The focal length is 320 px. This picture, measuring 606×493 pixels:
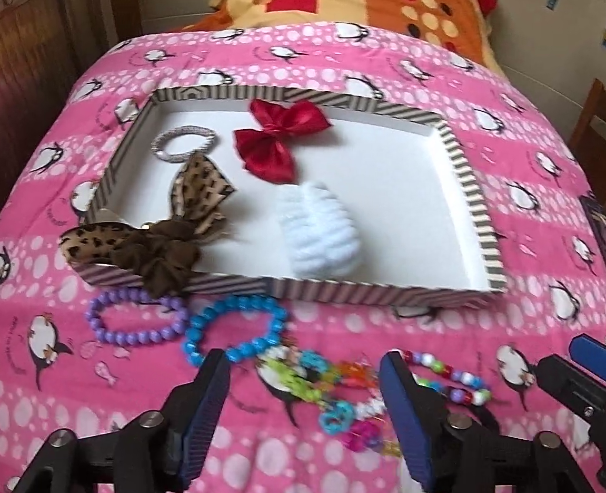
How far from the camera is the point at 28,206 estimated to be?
0.796ft

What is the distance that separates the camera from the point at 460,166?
0.977ft

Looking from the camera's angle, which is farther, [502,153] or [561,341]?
[502,153]

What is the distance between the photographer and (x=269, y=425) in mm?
181

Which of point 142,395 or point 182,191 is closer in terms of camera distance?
point 142,395

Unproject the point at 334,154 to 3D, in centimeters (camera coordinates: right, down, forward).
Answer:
(3.2, -9.3, 31.9)

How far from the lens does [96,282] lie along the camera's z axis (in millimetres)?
212

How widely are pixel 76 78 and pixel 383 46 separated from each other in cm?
59.2

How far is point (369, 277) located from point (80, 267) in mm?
217

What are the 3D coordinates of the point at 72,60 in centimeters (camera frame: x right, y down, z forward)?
(-46.1, -39.6, 45.6)

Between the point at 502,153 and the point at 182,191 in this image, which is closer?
the point at 182,191

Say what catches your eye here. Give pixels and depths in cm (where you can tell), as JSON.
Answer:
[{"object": "multicolour bead bracelet", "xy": [449, 376]}, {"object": "blue bead bracelet", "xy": [236, 326]}, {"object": "silver hair tie", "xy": [183, 145]}, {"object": "colourful chain", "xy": [334, 395]}, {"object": "red bow", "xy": [278, 139], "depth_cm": 30.1}, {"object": "purple bead bracelet", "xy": [136, 318]}]

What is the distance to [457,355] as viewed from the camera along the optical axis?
0.723 feet

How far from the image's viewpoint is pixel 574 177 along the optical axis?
0.385 m

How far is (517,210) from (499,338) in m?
0.174

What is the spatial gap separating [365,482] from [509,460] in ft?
0.482

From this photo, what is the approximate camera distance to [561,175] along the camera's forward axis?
373mm

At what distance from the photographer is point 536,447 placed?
5.5 centimetres
